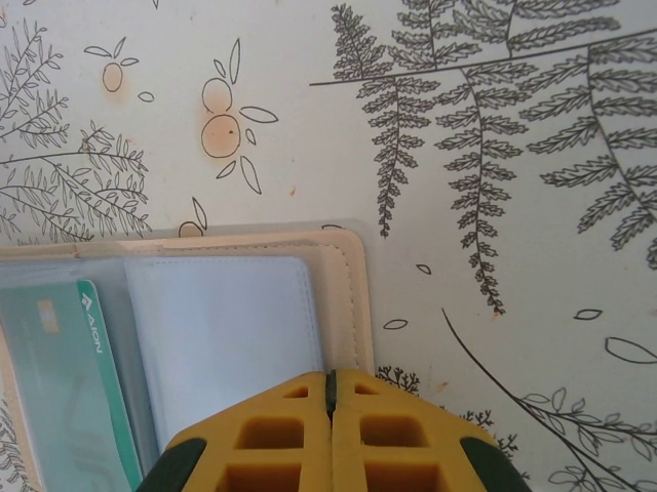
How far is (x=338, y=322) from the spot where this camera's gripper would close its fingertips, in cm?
1.6

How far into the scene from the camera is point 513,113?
0.243ft

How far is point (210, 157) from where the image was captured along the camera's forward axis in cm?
10.6

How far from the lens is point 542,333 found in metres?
0.078

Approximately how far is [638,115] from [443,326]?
5.1 centimetres

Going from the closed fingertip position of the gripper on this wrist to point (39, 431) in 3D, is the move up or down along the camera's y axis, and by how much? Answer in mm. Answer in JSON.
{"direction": "down", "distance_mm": 33}

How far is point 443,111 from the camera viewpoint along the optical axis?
0.079 metres

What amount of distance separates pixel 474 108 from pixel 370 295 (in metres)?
0.045

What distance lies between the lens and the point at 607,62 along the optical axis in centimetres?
6.7

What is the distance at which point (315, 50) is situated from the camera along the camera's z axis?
0.291ft

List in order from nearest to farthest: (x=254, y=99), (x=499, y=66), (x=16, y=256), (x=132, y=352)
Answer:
(x=499, y=66) < (x=254, y=99) < (x=132, y=352) < (x=16, y=256)

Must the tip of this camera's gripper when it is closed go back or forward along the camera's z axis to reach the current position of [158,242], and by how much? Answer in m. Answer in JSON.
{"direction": "forward", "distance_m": 0.026}

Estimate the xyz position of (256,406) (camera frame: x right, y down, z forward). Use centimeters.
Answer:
(-1.3, 3.0, 7.4)

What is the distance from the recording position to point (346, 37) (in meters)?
0.085

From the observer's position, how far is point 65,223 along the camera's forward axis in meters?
0.139

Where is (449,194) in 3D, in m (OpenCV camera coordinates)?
(0.024, -0.010, 0.082)

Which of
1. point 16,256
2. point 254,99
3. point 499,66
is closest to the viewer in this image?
point 499,66

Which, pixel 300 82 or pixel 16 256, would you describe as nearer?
pixel 300 82

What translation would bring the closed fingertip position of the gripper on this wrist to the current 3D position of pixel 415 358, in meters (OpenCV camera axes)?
(0.019, -0.009, -0.003)

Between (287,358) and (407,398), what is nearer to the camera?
(407,398)

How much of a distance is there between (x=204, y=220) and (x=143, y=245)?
0.026 metres

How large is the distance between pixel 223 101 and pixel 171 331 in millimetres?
66

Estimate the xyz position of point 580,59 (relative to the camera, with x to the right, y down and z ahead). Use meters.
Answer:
(0.043, -0.032, 0.068)

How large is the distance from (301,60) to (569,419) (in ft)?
0.307

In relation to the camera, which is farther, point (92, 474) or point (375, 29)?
point (92, 474)

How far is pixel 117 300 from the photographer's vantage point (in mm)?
120

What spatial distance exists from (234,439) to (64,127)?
0.391ft
